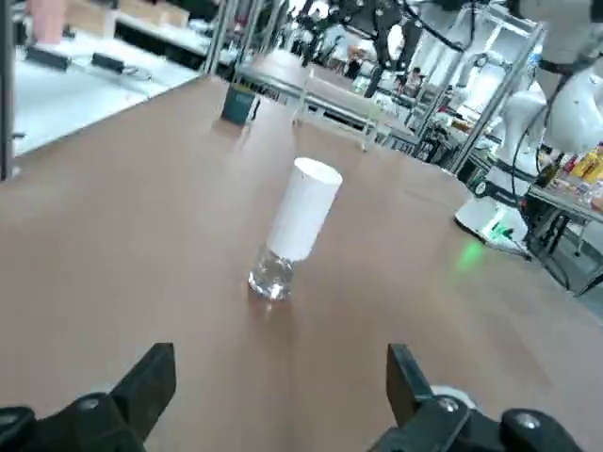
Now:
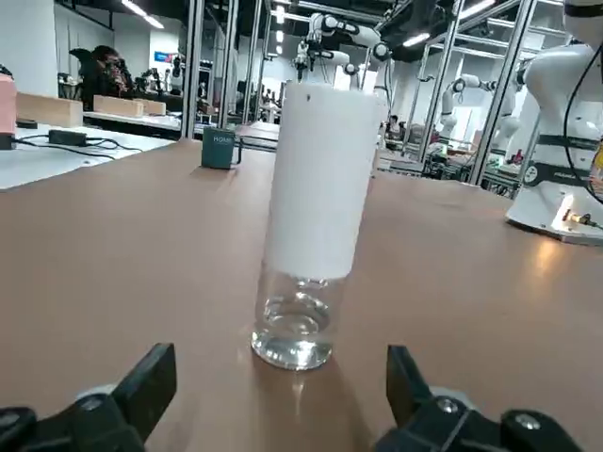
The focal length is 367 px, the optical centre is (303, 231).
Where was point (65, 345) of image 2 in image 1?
[154, 262]
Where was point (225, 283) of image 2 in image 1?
[236, 239]
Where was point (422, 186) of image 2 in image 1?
[406, 167]
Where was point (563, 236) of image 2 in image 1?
[487, 242]
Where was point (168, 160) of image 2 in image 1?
[191, 104]
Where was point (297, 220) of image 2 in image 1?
[285, 230]
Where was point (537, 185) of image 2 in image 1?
[482, 198]
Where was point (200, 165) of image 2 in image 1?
[219, 117]
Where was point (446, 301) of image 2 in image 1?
[369, 275]
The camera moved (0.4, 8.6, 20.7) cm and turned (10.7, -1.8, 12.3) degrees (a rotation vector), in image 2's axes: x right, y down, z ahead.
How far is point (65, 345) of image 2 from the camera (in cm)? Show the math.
Match in image 1: (154, 262)
Lens distortion: small
Without the rotation = (154, 262) rotated by (-10.7, 1.8, -12.3) degrees = (179, 363)
Shift in x = 179 - 65 = 114 px
Pixels from centre = 179 - 303 = -124 px
Depth = (focal length * move right - pixels from centre * move ahead) / shift = (367 * 0.4 - (-124) * 20.7) / 114 = (146.8 - (-2566.8)) / 114 = 2713.6 / 114 = 23.8 cm
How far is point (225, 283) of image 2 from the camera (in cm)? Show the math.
Match in image 1: (236, 239)
Lens distortion: small
Without the rotation = (236, 239) rotated by (-10.7, 1.8, -12.3) degrees = (257, 321)
Shift in y = 321 - 283 = 38 px
Pixels from centre = 321 - 231 = 90 px
Depth = (focal length * move down - pixels from centre * move ahead) / shift = (367 * 8.6 - 90 * 20.7) / 38 = (3156.2 - 1863) / 38 = 1293.2 / 38 = 34.0 cm
